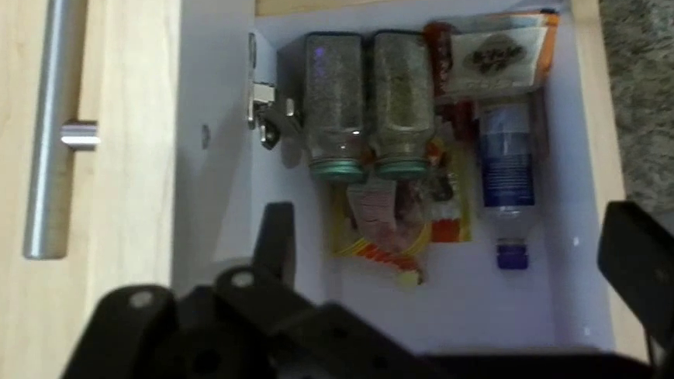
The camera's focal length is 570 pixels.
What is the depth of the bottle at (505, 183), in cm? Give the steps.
True span ~ 5.1 cm
Opposite edges: (481, 185), (533, 181)
Apparent span = sqrt((533 - 481)**2 + (185 - 181)**2) = 52 px
Distance from the camera = focal length * true span / apparent span = 570 * 5.1 / 52 = 55.9 cm
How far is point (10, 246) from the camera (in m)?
0.403
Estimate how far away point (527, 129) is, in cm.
55.8
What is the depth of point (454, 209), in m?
0.623
